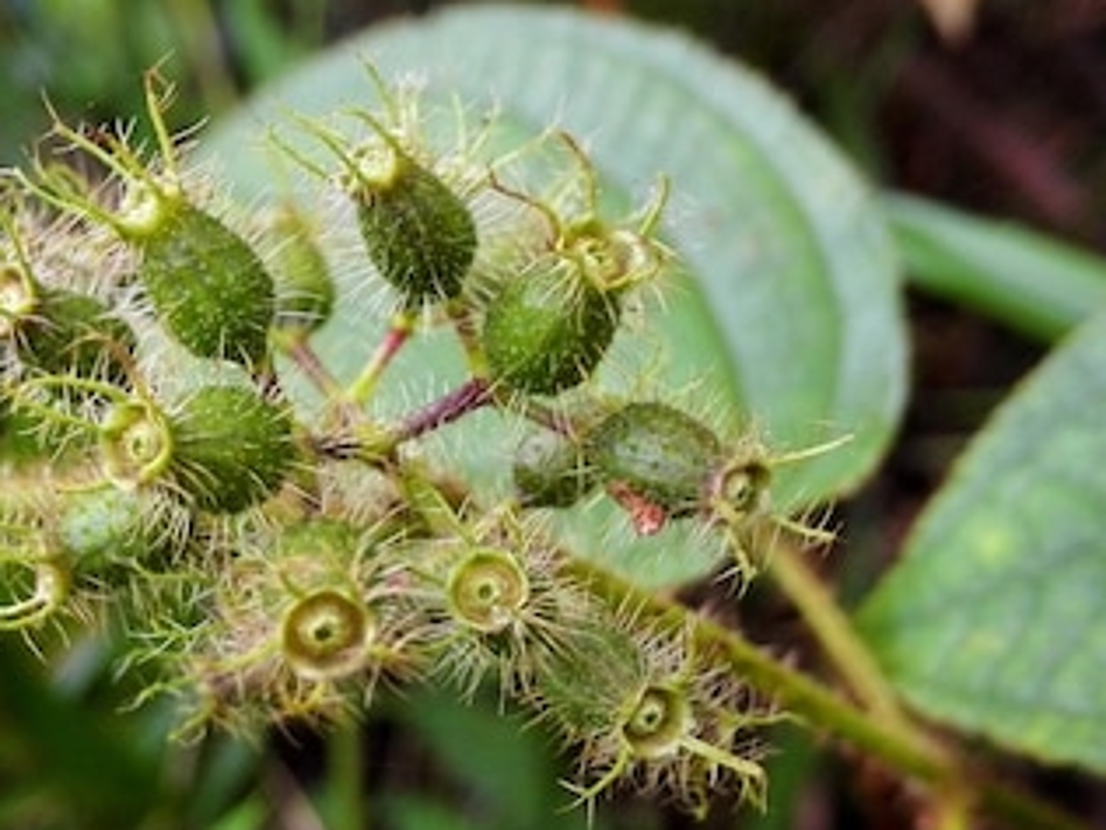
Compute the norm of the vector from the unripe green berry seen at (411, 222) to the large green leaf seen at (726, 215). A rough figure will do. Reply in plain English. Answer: The unripe green berry seen at (411, 222) and the large green leaf seen at (726, 215) are 5 cm apart.
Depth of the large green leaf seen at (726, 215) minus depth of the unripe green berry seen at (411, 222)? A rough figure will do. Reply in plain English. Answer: Relative to the camera, the large green leaf seen at (726, 215) is deeper than the unripe green berry seen at (411, 222) by 5 cm.
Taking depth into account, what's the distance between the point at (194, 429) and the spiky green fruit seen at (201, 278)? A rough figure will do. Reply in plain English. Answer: The actual distance between the point at (194, 429) and the spiky green fruit seen at (201, 278) is close to 1 cm.
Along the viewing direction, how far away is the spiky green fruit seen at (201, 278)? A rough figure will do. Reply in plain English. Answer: The distance from the camera to the spiky green fruit seen at (201, 278) is 13 cm.
